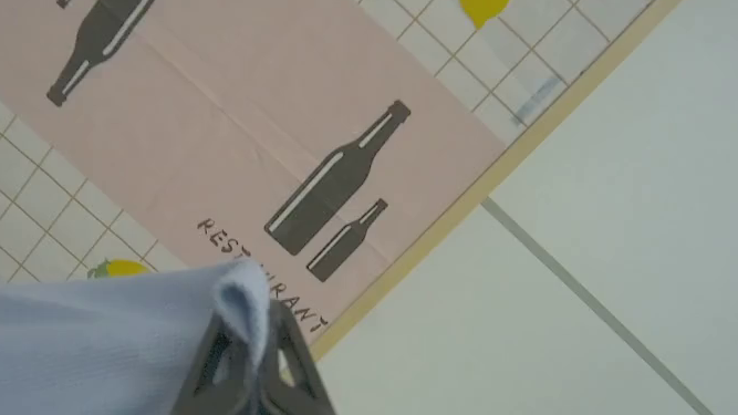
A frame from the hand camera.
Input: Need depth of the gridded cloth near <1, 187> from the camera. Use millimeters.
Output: 517 millimeters
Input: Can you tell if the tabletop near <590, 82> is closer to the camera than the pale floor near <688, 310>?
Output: yes
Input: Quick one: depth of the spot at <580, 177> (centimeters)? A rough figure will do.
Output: 77 centimeters
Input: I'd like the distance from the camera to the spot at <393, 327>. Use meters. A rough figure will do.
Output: 0.76 meters
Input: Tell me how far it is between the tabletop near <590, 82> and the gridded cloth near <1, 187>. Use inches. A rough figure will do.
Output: 23 inches
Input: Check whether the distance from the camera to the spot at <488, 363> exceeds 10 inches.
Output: yes
